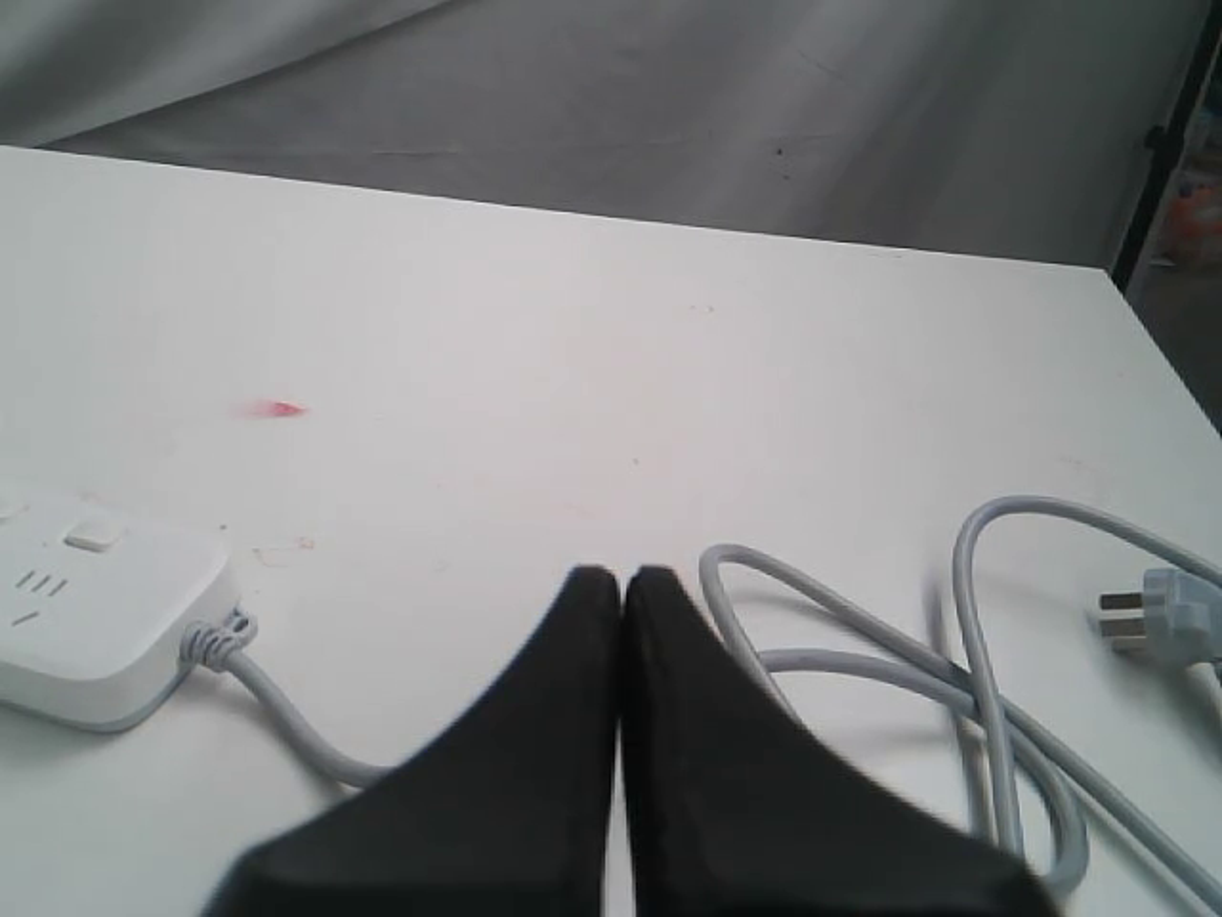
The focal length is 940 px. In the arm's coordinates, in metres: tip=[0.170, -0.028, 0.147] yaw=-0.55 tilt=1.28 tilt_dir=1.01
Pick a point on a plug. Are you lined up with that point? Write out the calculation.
Plug: at (1154, 616)
Going straight down, the gripper lands: below the image
Gap right in the image: about 0.214 m
Gap up in the image: about 0.162 m
Image right, in the arm's axes = (cos(yaw), sin(yaw)) = (cos(-0.55), sin(-0.55)) = (0.853, -0.523)
Image up, in the arm's axes = (-sin(yaw), cos(yaw)) = (0.523, 0.853)
Move = gap right * image right + gap up * image up = 0.214 * (0.853, -0.523) + 0.162 * (0.523, 0.853) = (0.267, 0.026) m
Goal = tip + move = (0.170, -0.028) + (0.267, 0.026) = (0.437, -0.002) m
Length of the move = sqrt(0.267^2 + 0.026^2) = 0.268 m
Lined up (within 0.02 m)? 0.268 >= 0.02, so no
